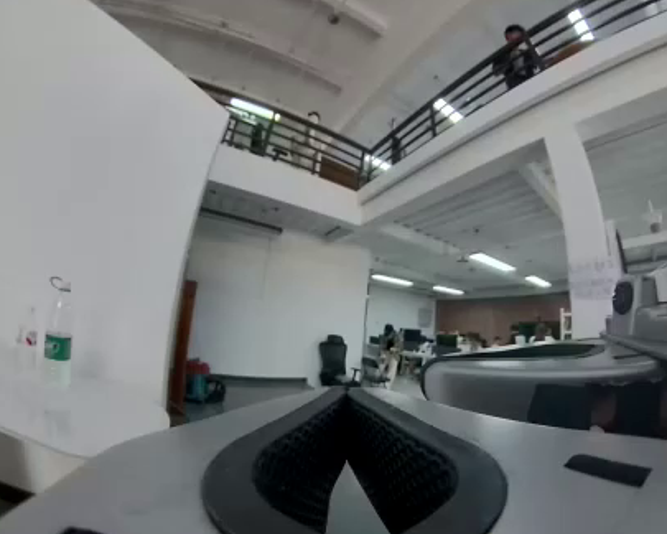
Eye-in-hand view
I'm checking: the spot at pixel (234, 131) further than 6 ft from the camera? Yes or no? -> yes
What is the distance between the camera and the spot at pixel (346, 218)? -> 9.9 ft
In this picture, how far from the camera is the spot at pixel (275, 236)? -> 11.9 ft
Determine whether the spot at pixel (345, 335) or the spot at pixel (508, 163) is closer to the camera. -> the spot at pixel (508, 163)
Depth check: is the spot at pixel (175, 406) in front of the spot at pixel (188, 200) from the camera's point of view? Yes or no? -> no
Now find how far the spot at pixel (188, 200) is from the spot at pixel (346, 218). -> 7.3 ft
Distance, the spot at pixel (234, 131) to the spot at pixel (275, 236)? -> 5.2 ft
